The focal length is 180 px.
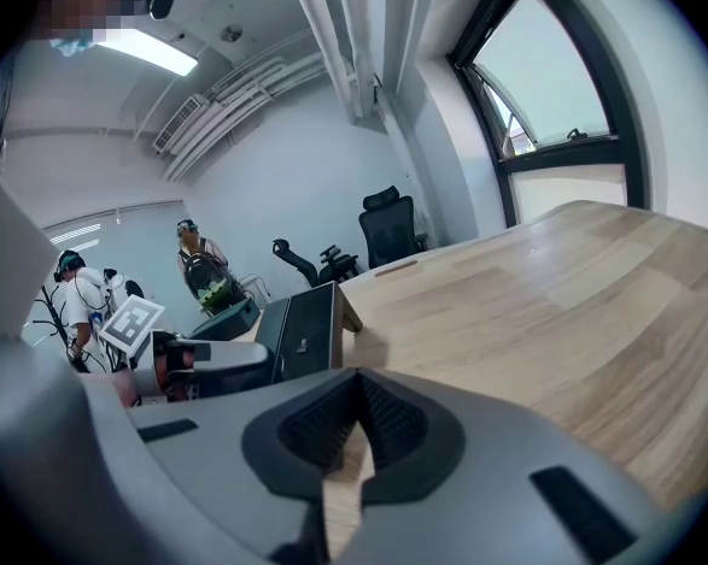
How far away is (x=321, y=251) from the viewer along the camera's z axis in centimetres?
237.1

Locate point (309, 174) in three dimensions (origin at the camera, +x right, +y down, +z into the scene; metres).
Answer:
(-0.551, -1.332, 2.005)

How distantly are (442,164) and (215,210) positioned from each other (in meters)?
3.006

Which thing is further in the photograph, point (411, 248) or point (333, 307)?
point (411, 248)

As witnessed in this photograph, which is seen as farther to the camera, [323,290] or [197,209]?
[197,209]

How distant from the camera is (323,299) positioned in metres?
0.206

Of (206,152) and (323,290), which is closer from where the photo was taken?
(323,290)

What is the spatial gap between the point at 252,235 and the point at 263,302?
99.9cm

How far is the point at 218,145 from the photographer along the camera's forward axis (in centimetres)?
190.5

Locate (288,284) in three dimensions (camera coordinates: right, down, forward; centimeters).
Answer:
(-96.6, 3.7, 262.0)

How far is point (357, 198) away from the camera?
2.066 m

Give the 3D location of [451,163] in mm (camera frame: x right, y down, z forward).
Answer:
(687, -841, 1048)

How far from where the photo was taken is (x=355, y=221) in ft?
7.137

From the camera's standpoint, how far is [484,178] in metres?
0.943

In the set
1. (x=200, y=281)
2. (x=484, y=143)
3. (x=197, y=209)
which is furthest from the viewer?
(x=197, y=209)

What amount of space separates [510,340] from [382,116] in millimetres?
2084

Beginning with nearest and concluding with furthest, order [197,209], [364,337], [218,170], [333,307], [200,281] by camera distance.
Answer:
[333,307] → [364,337] → [200,281] → [218,170] → [197,209]

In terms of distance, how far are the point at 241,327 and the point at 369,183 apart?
2.059 metres

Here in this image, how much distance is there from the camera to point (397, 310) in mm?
287

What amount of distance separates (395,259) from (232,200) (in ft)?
7.954

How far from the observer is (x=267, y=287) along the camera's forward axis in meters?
2.673

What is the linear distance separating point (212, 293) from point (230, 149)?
7.089 ft

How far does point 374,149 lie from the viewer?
71.98 inches
